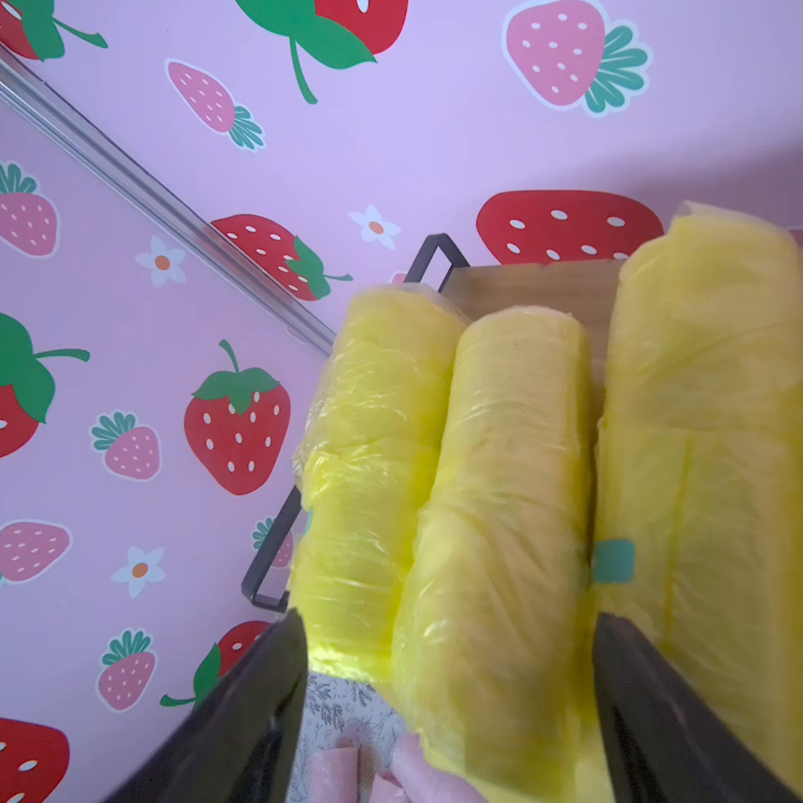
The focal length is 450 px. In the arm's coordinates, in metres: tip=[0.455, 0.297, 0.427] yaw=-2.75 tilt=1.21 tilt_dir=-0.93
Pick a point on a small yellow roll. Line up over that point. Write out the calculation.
Small yellow roll: at (486, 626)
Spot straight below the gripper: (479, 661)
Gap right in the picture ≈ 0.003 m
Gap up in the picture ≈ 0.006 m
Picture right, in the arm's axes = (cos(yaw), sin(yaw)) = (cos(-2.75), sin(-2.75)) = (-0.924, -0.382)
Picture up, in the arm's axes = (-sin(yaw), cos(yaw)) = (0.382, -0.924)
Move = gap right * picture right + gap up * picture up = 0.003 * (-0.924, -0.382) + 0.006 * (0.382, -0.924) = (0.000, -0.007) m
New position = tip + move = (0.455, 0.297) + (0.000, -0.007) = (0.455, 0.290) m
Length of the move = sqrt(0.000^2 + (-0.007)^2) = 0.007 m
Lined up before moving (within 0.02 m)? 0.007 < 0.02, so yes
